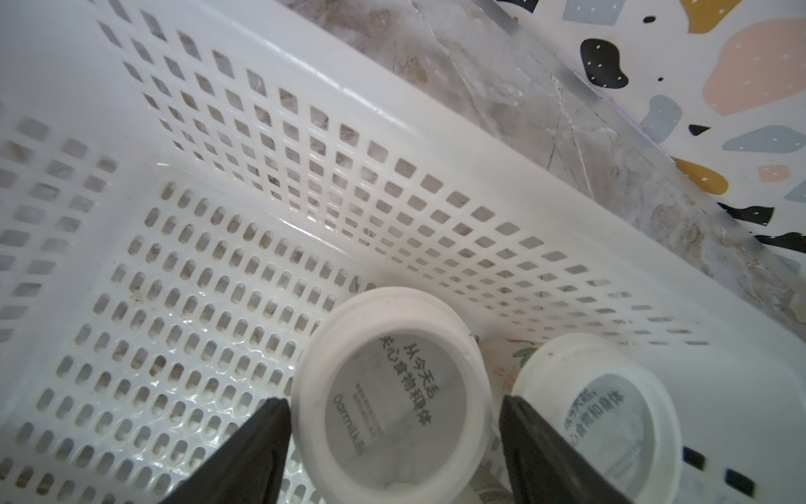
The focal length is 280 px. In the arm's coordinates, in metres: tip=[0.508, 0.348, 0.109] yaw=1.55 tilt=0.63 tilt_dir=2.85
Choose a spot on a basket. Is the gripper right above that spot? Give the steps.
Basket: at (393, 118)
Spot straight below the gripper: (373, 358)
Gap right in the picture: about -0.007 m (as if seen from straight overhead; perspective puts the point's pixel right of the landing spot)
Gap up in the picture: about 0.084 m
Picture right, in the arm's axes = (cos(yaw), sin(yaw)) = (cos(1.55), sin(1.55)) = (0.021, 1.000)
Picture up, in the arm's axes = (-sin(yaw), cos(yaw)) = (-1.000, 0.021)
Move = gap right * picture right + gap up * picture up = -0.007 * (0.021, 1.000) + 0.084 * (-1.000, 0.021) = (-0.084, -0.005) m
Goal = tip + move = (0.508, 0.348) + (-0.084, -0.005) = (0.424, 0.343) m
Length of the move = sqrt((-0.084)^2 + (-0.005)^2) = 0.084 m
Lined up (within 0.02 m)? 0.084 >= 0.02, so no
